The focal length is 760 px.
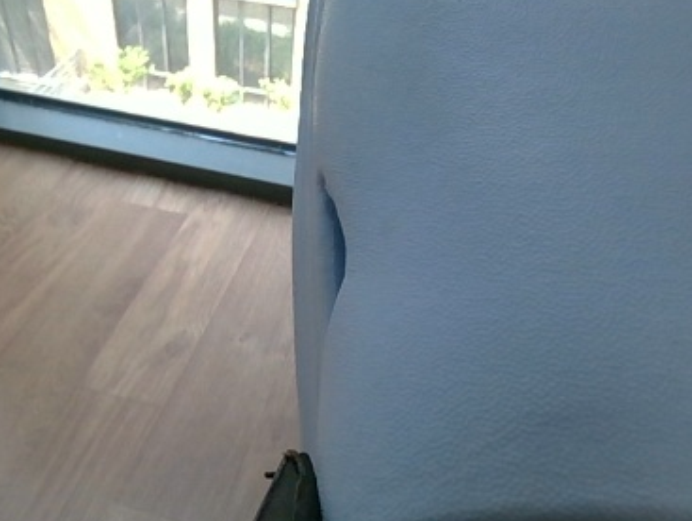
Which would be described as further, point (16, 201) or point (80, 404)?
point (16, 201)

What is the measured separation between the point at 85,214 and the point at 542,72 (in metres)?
1.018

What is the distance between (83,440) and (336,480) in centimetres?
74.5

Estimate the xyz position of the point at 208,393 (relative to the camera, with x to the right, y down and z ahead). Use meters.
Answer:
(-0.151, 0.146, 0.809)

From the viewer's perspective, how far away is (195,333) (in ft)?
2.876

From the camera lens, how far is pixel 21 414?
0.769 meters

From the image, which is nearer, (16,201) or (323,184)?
(323,184)

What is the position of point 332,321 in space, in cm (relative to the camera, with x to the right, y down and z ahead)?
(-0.2, 0.7, 8.9)

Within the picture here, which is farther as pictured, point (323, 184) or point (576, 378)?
point (323, 184)

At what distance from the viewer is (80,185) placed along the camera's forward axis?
1092mm

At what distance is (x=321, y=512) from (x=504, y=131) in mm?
51

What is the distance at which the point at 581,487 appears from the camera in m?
0.070

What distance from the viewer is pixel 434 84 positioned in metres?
0.101

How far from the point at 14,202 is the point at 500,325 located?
43.09 inches

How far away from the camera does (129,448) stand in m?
0.749

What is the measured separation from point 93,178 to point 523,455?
1.122 m

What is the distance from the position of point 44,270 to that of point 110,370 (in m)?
0.206

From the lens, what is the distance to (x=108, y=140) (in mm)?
1177

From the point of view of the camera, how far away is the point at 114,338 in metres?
0.860

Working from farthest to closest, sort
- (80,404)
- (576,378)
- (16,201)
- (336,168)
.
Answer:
1. (16,201)
2. (80,404)
3. (336,168)
4. (576,378)

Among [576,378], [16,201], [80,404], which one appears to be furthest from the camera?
[16,201]

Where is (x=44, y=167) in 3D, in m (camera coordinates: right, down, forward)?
(-0.465, -0.145, 1.127)

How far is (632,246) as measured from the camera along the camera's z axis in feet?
0.278
